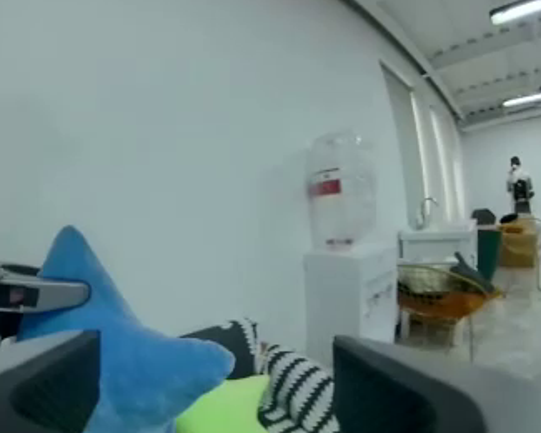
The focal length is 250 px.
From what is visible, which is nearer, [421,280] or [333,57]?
[421,280]

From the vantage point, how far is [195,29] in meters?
0.846

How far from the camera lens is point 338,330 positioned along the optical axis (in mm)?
994

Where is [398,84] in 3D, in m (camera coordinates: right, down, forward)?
(1.656, -1.623, 2.906)

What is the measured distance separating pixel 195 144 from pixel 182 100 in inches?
6.45

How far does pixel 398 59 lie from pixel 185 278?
3255mm

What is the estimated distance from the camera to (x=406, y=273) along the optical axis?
1174 millimetres

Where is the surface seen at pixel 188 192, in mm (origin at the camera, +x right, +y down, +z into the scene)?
(-262, -79, 786)

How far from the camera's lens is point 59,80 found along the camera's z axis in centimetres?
51.8

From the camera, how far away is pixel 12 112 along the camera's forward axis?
0.431m

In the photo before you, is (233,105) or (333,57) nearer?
(233,105)

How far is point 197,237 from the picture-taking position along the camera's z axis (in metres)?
0.795

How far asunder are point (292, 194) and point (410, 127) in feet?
8.721

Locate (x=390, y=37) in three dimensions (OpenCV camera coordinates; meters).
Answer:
(1.430, -1.978, 2.470)

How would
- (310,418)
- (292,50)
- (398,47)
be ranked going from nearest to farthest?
(310,418), (292,50), (398,47)

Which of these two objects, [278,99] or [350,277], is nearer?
[350,277]

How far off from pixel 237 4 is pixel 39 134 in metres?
1.082

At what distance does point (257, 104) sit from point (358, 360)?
3.556ft

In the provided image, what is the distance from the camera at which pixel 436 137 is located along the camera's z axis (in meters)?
3.570

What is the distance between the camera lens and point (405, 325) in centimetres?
187.3

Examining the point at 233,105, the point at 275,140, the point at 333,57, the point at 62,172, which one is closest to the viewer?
the point at 62,172

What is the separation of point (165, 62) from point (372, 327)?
128.1cm

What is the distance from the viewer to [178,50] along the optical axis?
791mm
